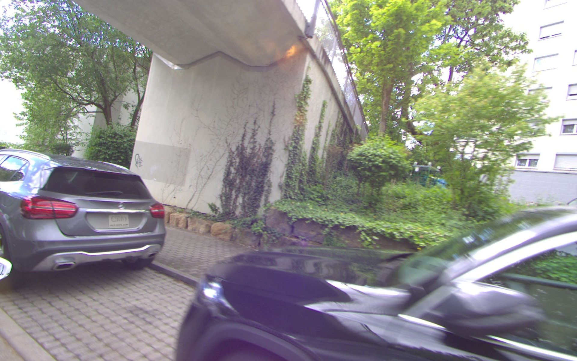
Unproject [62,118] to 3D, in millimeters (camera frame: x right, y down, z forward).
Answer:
(-10976, -3252, 14336)

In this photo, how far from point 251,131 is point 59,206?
5485 millimetres

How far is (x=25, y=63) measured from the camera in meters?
9.83

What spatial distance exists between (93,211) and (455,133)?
6816 mm

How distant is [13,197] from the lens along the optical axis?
3121 mm

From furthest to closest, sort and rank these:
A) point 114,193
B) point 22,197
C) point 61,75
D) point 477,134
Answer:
point 61,75
point 477,134
point 114,193
point 22,197

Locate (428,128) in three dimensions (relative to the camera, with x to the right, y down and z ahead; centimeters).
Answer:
(294, -122, 629)

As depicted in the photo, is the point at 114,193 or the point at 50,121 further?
the point at 50,121

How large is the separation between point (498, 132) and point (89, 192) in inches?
279

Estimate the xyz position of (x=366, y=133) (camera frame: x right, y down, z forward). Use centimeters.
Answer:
(412, -289, 1604)

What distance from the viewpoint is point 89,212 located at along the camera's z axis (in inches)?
130

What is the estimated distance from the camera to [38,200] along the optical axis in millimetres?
3055

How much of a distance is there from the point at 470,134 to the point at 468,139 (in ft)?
0.56

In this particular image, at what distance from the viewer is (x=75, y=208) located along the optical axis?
3202mm

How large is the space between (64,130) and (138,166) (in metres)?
8.77

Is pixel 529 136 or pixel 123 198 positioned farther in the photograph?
pixel 529 136

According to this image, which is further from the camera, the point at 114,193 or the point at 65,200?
the point at 114,193

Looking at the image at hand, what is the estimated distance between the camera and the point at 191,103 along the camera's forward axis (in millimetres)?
9151

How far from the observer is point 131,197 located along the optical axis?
3703mm

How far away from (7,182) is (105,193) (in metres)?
1.01

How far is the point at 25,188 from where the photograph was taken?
3.19 m

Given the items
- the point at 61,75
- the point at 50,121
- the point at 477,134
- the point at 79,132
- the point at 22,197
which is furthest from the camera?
the point at 79,132

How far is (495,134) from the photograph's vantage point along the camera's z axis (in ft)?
19.8
